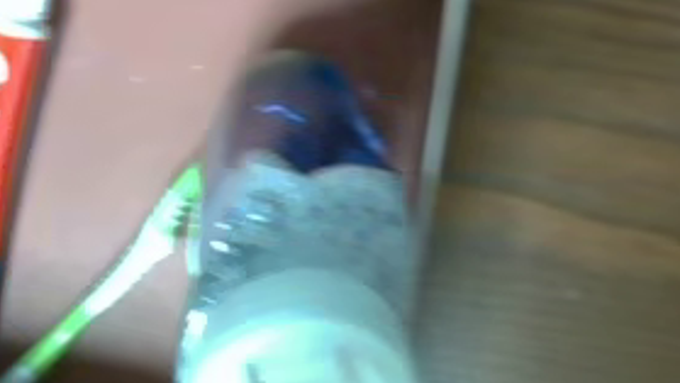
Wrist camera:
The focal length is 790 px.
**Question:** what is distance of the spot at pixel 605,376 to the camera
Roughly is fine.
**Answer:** 26 cm

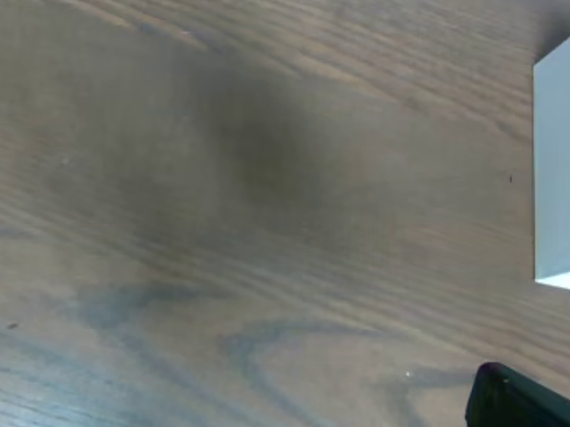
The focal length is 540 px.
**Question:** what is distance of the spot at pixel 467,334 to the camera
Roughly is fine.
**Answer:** 41 cm

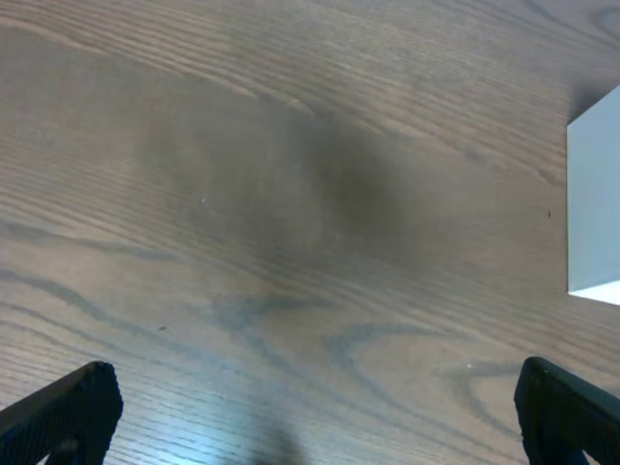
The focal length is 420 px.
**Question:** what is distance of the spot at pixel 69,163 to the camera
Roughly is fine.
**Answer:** 38 cm

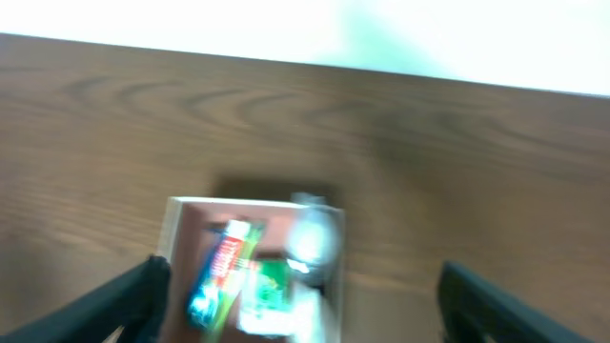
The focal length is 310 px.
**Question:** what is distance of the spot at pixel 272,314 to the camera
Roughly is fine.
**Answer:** 38 cm

